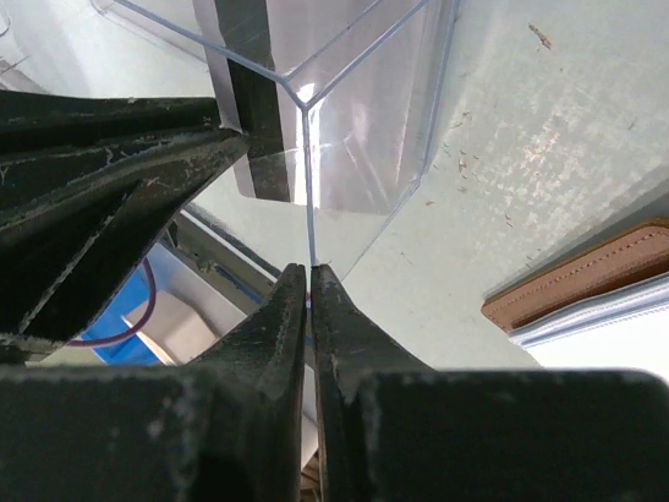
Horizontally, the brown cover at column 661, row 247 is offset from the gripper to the right.
